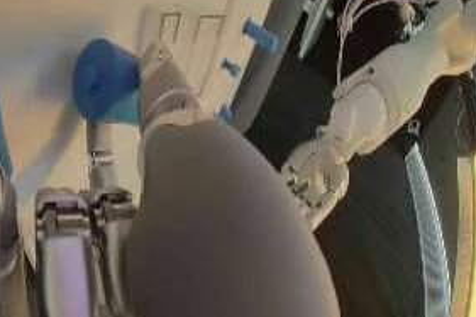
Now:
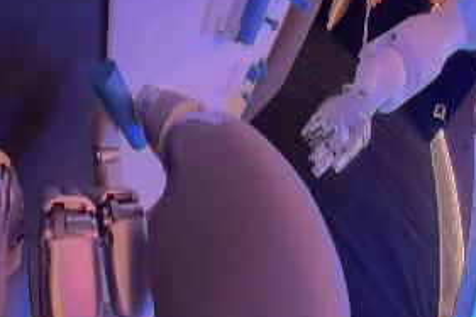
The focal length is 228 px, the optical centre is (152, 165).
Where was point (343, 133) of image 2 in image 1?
[318, 184]
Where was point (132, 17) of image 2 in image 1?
[13, 106]
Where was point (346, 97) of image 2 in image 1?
[320, 142]
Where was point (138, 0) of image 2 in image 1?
[15, 83]
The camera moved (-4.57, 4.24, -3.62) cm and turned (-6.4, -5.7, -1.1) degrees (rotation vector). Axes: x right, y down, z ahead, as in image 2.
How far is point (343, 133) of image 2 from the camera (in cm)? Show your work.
In image 1: (318, 184)
Lens distortion: too large to triangulate
Estimated depth ~ 30.5 cm
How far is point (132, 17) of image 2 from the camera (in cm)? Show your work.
In image 1: (13, 106)
Lens distortion: too large to triangulate
Estimated depth ~ 13.8 cm
